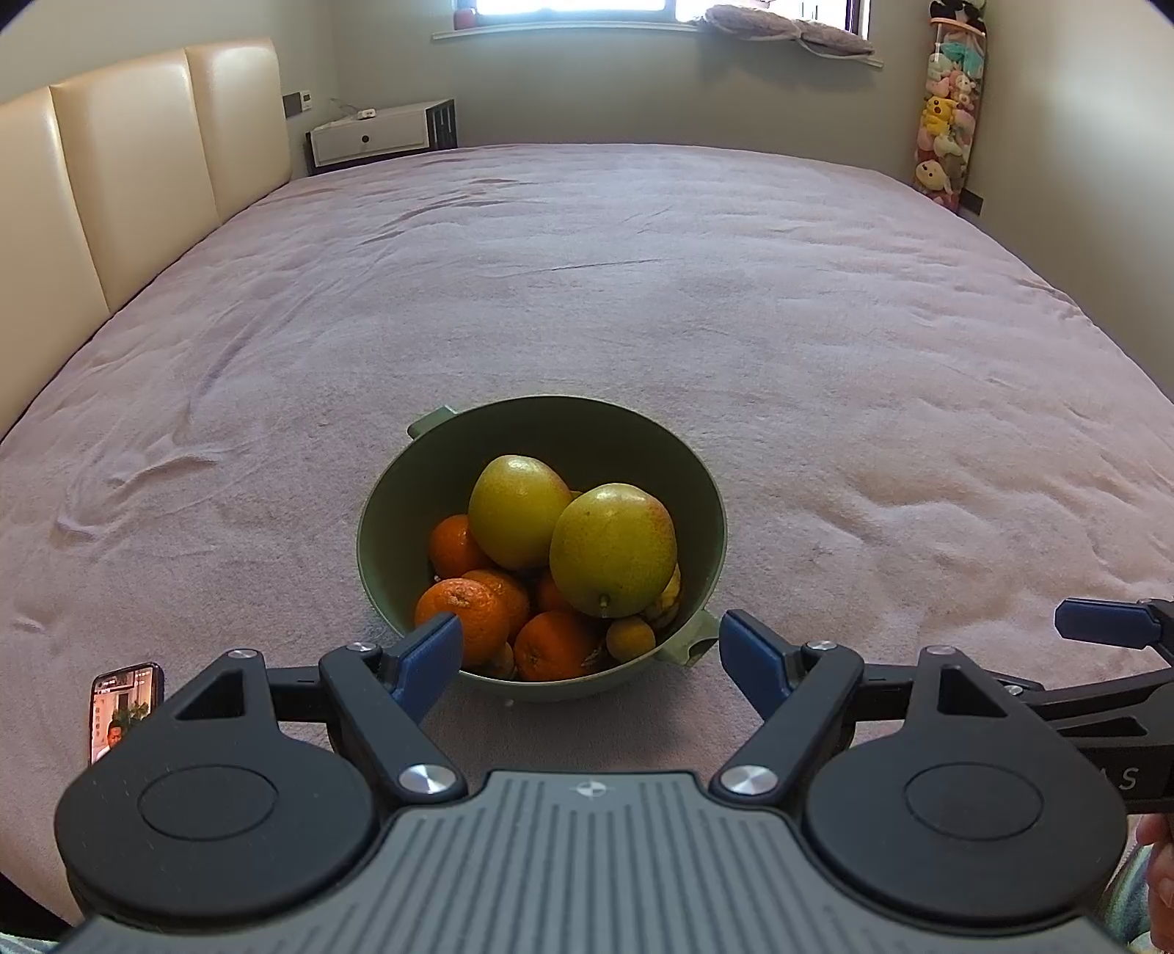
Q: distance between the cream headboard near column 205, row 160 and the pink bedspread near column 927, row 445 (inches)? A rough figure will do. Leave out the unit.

61

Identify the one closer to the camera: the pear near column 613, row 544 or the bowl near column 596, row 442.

pear

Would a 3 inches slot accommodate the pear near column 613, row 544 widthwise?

Yes.

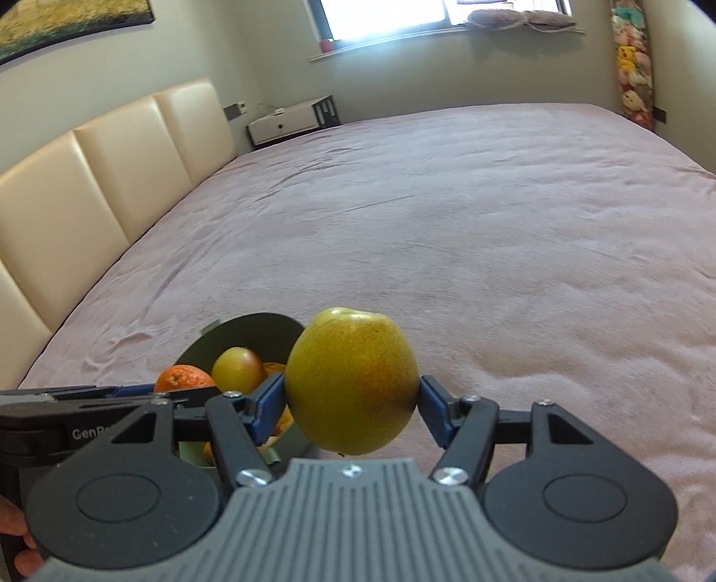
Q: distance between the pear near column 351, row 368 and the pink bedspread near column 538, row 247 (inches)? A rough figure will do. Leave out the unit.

17

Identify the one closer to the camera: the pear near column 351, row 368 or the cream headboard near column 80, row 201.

pear

